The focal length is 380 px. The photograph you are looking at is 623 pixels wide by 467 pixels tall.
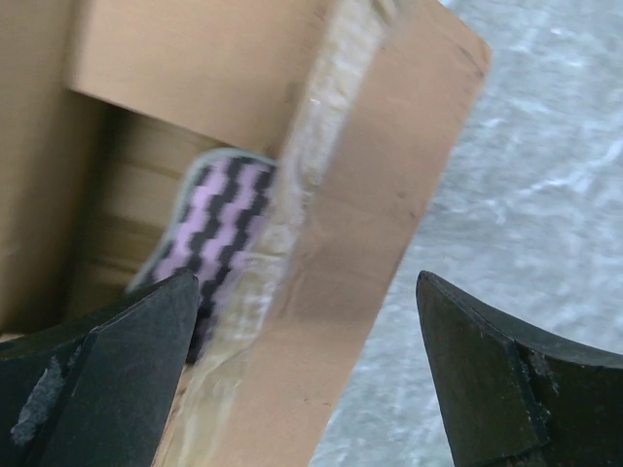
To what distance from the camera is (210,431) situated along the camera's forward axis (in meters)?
0.181

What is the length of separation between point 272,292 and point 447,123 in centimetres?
10.8

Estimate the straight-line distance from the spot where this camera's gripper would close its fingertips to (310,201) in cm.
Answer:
3.3

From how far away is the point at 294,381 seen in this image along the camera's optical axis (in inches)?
7.30

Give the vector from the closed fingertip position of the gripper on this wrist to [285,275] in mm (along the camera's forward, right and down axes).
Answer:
(18, -9, 1)

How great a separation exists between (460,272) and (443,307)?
0.781 feet

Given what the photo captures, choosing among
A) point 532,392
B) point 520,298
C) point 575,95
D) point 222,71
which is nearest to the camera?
point 532,392

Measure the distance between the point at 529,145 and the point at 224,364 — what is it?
0.295 metres

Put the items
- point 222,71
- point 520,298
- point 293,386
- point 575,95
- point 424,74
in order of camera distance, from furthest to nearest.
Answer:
point 520,298, point 575,95, point 293,386, point 424,74, point 222,71

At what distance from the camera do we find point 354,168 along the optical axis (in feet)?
0.531

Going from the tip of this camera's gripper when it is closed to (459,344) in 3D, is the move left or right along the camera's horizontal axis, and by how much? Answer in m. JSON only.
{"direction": "right", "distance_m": 0.043}

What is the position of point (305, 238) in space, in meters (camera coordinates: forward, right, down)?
(0.164, -0.006, 0.003)

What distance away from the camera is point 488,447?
86 mm

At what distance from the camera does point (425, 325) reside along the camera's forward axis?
5.37 inches

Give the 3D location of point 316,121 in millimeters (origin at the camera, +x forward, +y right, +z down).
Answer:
(152, -1, -44)

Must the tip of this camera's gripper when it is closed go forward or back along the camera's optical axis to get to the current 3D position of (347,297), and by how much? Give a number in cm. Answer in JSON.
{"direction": "forward", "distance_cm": 3.0}

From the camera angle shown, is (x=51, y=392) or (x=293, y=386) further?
(x=293, y=386)

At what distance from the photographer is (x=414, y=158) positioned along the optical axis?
16.9cm

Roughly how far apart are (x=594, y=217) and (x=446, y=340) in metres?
0.342

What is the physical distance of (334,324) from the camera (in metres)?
0.182

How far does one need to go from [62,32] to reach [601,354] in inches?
6.95

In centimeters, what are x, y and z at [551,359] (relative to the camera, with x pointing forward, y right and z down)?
(6.7, 4.1, 2.3)

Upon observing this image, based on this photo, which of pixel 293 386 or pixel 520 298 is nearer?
pixel 293 386

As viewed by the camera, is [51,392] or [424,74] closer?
[51,392]

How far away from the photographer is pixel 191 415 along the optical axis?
0.178 metres

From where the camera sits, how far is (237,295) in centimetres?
16.4
